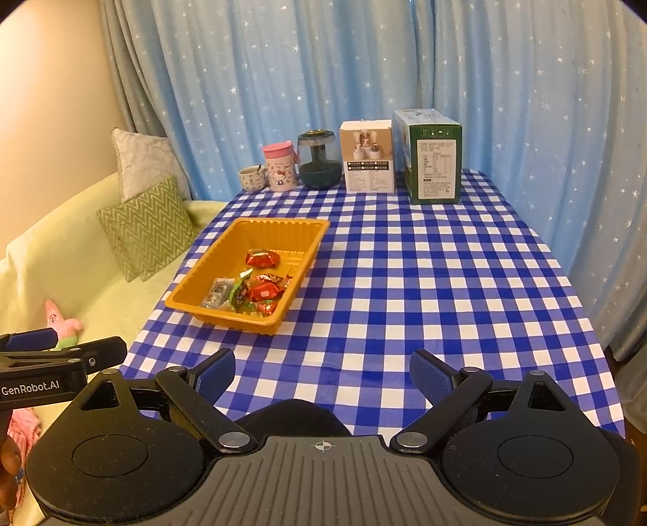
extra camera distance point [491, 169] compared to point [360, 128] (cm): 18
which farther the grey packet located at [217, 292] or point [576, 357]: grey packet located at [217, 292]
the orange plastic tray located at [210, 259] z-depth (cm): 55
